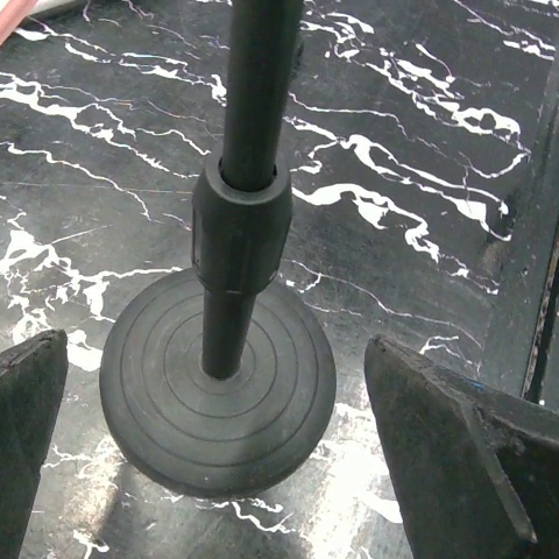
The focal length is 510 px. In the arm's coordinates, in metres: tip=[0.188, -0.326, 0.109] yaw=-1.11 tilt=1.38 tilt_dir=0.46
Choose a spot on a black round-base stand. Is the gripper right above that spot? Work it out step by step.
Black round-base stand: at (250, 419)
Going straight down, the gripper lands at: (206, 417)
Gap right in the picture ≈ 0.020 m
Gap up in the picture ≈ 0.000 m
Picture right, in the arm's axes = (cos(yaw), sin(yaw)) = (cos(-1.11), sin(-1.11)) = (0.445, -0.896)
Picture up, in the arm's axes = (-sin(yaw), cos(yaw)) = (0.896, 0.445)
Move = gap right · picture right + gap up · picture up = 0.020 · (0.445, -0.896) + 0.000 · (0.896, 0.445) = (0.009, -0.018) m
New position = tip + move = (0.188, -0.326) + (0.009, -0.018) = (0.197, -0.344) m
Length of the move = √(0.009² + (-0.018)²) = 0.02012 m
Lined up (within 0.02 m)? 0.02012 ≥ 0.02, so no
